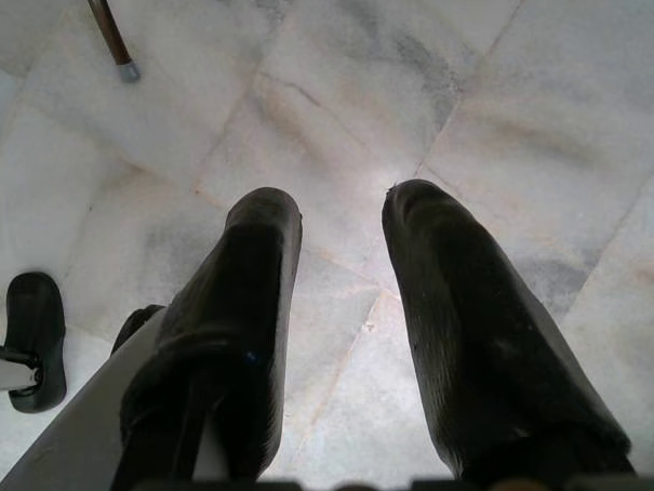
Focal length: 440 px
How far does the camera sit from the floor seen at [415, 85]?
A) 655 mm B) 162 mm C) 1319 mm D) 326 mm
A
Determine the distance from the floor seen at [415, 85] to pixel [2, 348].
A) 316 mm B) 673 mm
B
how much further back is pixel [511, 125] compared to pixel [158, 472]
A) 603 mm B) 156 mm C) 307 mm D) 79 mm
A
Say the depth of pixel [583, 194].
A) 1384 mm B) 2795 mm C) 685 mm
C
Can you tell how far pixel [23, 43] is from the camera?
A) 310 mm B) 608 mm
B
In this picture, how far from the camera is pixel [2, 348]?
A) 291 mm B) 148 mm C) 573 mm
C
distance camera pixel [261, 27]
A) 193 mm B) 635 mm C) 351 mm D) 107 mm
B
